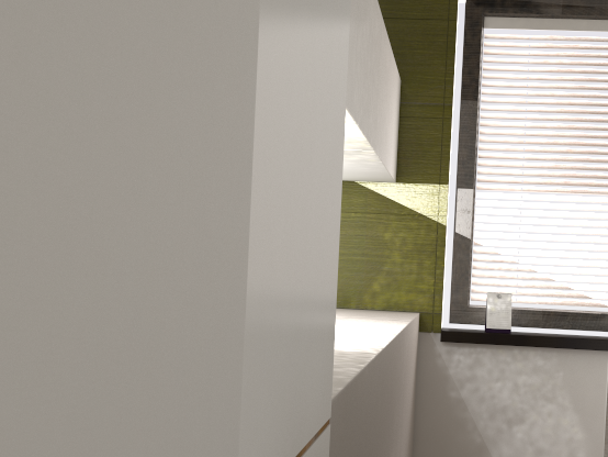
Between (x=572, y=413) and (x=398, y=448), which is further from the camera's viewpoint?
(x=572, y=413)

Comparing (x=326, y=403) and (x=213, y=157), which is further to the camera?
(x=326, y=403)

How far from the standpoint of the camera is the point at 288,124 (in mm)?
820

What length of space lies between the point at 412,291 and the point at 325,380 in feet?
9.94

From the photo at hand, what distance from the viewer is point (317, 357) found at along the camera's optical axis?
1054mm

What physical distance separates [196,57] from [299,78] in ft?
1.12

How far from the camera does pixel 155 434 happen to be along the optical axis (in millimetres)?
478

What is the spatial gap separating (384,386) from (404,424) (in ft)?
3.57

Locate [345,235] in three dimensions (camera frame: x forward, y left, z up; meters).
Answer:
(4.18, -0.18, -0.03)

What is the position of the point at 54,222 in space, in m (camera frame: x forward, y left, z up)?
(0.35, 0.09, 0.00)

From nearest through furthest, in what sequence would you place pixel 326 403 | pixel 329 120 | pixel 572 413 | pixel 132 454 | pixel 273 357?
pixel 132 454, pixel 273 357, pixel 329 120, pixel 326 403, pixel 572 413

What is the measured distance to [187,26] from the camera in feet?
1.67

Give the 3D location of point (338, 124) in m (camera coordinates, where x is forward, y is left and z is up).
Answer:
(1.14, -0.04, 0.12)

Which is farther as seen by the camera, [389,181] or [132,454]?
[389,181]

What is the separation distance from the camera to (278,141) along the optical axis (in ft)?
2.56

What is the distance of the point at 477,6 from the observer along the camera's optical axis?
429 cm

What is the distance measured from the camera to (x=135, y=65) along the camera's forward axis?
1.43 ft

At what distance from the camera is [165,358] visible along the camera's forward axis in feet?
1.61

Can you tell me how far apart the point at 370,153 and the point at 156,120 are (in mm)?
2719

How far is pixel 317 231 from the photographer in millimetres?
1015

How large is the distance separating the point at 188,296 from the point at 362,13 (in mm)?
2136

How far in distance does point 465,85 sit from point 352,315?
4.32 ft

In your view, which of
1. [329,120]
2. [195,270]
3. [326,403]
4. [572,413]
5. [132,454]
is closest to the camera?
[132,454]
